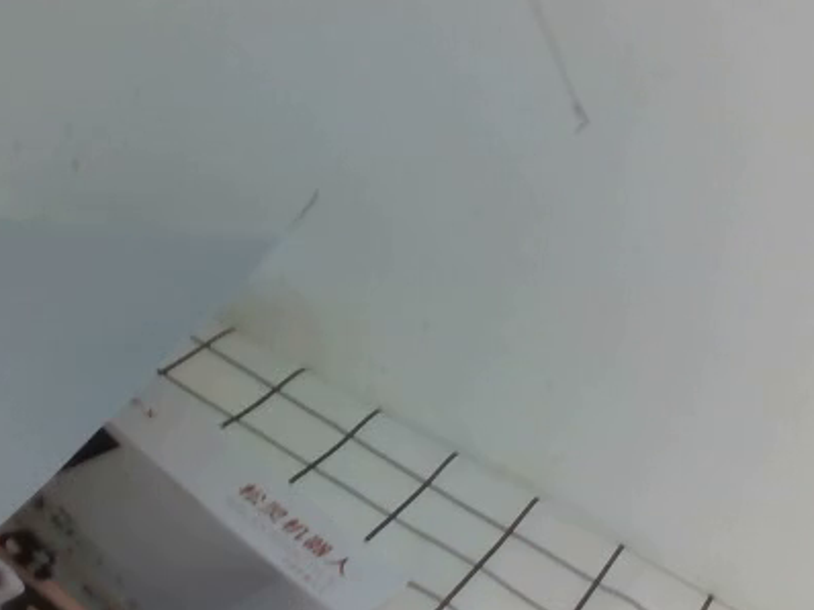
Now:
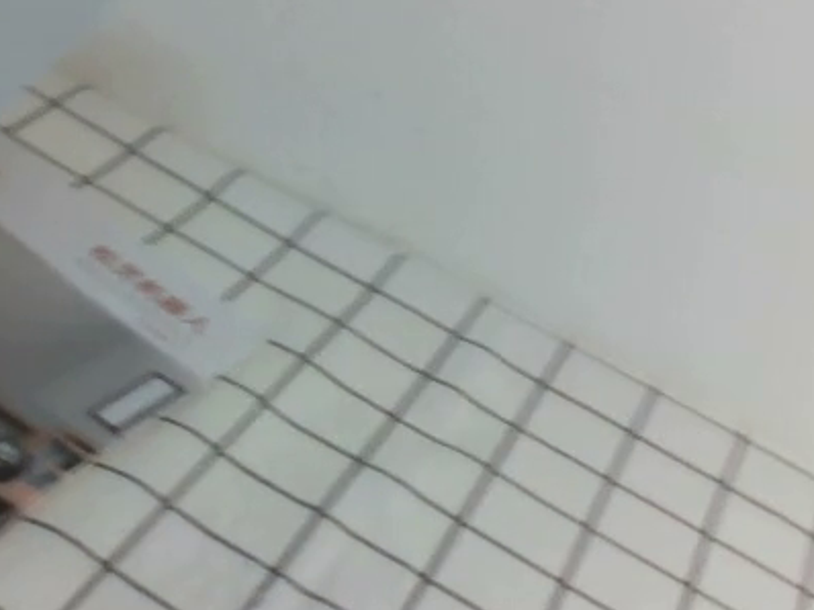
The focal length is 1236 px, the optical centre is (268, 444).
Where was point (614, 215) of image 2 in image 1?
[750, 474]
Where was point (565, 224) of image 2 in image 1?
[700, 479]
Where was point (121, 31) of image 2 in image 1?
[273, 284]
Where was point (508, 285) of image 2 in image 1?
[641, 534]
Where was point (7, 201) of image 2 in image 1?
[166, 441]
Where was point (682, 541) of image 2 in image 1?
out of view
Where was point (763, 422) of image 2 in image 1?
out of view
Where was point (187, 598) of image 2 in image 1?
out of view
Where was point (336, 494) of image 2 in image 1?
out of view
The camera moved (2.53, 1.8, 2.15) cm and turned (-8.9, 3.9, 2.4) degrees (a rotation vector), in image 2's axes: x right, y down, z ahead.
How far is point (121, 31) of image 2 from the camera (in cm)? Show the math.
Same point in image 1: (273, 284)
Lens distortion: small
Without the rotation = (273, 284) rotated by (8.9, -3.9, -2.4) degrees = (176, 84)
Parallax in x = 176 - 121 = 55 px
Pixels from centre = 176 - 268 = -92 px
Depth = (focal length * move right - pixels from centre * move ahead) / parallax = (1236 * 2.53 - (-92) * 2.15) / 55 = (3127.08 - (-197.8)) / 55 = 3324.88 / 55 = 60.5 cm
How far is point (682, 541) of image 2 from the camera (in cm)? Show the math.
Same point in image 1: out of view, so can't triangulate
Depth: about 53.0 cm
